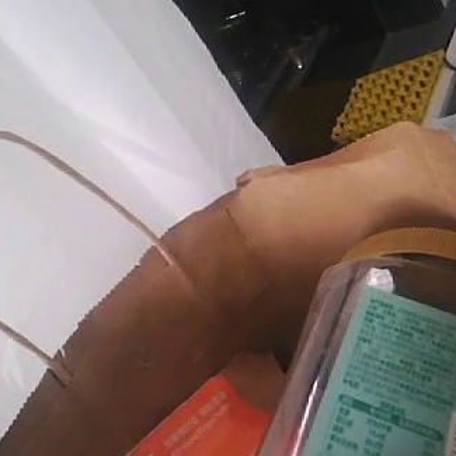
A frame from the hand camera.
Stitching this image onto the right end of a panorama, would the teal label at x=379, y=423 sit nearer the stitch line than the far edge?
no
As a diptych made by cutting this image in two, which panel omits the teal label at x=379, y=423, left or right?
left
